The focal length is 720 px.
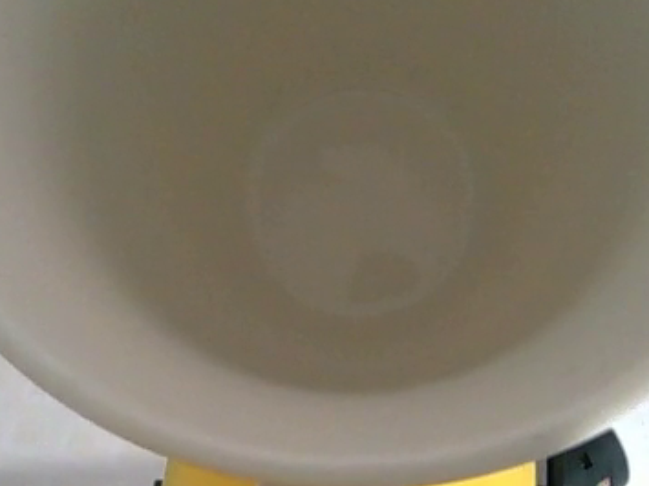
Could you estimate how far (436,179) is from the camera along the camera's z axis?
12.6cm

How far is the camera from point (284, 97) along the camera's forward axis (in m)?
0.128

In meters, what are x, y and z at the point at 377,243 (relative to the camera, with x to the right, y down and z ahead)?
(0.009, 0.000, 0.126)

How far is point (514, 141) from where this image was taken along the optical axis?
0.364 feet

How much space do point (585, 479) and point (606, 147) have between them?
185mm

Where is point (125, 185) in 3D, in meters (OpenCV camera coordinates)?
(-0.028, -0.008, 0.101)

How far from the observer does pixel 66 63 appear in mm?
93

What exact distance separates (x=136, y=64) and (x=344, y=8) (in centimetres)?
3.5

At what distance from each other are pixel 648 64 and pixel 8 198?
73 mm

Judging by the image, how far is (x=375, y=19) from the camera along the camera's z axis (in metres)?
0.118

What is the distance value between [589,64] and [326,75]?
4.7cm

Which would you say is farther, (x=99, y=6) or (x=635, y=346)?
(x=99, y=6)

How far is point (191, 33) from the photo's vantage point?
0.362 feet

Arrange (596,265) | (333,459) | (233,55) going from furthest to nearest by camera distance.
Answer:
(233,55), (596,265), (333,459)

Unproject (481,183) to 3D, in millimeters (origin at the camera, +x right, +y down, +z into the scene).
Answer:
(26, -10, 119)

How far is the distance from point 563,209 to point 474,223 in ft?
0.082

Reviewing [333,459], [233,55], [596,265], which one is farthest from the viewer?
[233,55]

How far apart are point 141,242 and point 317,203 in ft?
0.128

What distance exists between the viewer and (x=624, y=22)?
8.8cm

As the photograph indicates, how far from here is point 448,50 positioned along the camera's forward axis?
0.116 metres

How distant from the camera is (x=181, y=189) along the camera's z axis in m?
0.113

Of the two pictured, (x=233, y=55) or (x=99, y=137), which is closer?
(x=99, y=137)

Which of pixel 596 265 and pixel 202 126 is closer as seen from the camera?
pixel 596 265
